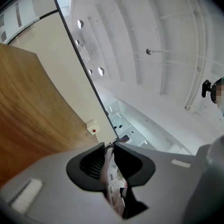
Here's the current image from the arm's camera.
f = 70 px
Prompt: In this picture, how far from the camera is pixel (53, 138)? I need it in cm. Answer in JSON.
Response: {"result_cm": 17.9}

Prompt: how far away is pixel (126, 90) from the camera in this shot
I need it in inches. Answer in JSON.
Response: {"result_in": 135.8}

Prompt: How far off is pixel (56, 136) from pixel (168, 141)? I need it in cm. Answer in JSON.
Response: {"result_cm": 400.1}

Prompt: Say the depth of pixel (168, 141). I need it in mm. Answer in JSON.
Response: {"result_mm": 2514}

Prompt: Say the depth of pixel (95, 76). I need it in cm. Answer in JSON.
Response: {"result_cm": 508.3}

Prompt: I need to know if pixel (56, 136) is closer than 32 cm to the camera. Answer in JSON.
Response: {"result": true}

